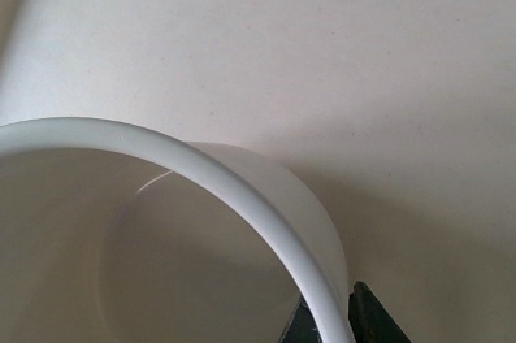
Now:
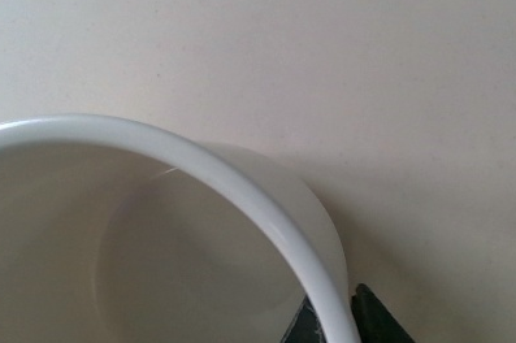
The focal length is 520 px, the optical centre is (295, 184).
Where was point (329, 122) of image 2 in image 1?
[378, 95]
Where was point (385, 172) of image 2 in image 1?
[450, 121]
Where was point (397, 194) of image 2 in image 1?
[469, 137]
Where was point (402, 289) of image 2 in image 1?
[510, 228]
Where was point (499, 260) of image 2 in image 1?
out of view
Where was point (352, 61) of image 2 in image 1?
[379, 30]
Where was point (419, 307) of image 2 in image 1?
out of view
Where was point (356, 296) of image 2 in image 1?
on the gripper
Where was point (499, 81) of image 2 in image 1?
out of view
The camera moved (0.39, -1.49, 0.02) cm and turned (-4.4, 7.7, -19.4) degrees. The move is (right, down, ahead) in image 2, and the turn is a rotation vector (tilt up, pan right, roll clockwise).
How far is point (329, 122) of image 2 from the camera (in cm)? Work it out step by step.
Match in image 1: (378, 95)
Lens distortion: small
With the camera's turn undone = (378, 95) rotated by (4.4, -7.7, 19.4) degrees = (341, 77)
Disparity in y = 77 - 122 = -45 px
Pixels from centre = 77 - 184 = -107 px
Depth = (focal length * move down - pixels from centre * move ahead) / disparity = (520 * (-1.49) - (-107) * 0.02) / (-45) = (-774.8 - (-2.14)) / (-45) = -772.66 / (-45) = 17.2 cm
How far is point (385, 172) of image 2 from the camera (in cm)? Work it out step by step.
Match in image 1: (450, 121)
Lens distortion: small
With the camera's turn undone = (450, 121) rotated by (4.4, -7.7, 19.4) degrees = (397, 126)
Disparity in y = 126 - 172 = -46 px
Pixels from centre = 126 - 184 = -58 px
Depth = (focal length * move down - pixels from centre * move ahead) / disparity = (520 * (-1.49) - (-58) * 0.02) / (-46) = (-774.8 - (-1.16)) / (-46) = -773.64 / (-46) = 16.8 cm
